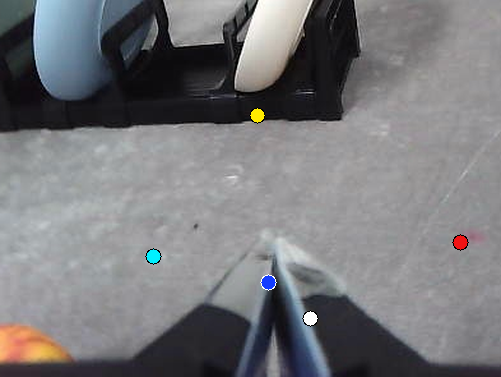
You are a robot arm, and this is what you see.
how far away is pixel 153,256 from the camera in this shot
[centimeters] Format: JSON {"value_cm": 34.3}
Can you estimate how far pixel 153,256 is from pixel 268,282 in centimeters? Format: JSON {"value_cm": 24.0}
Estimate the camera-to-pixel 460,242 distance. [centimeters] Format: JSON {"value_cm": 29.6}
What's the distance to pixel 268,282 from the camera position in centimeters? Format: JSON {"value_cm": 11.1}
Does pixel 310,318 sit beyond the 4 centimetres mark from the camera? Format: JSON {"value": true}
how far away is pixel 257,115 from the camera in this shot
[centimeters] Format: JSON {"value_cm": 43.9}
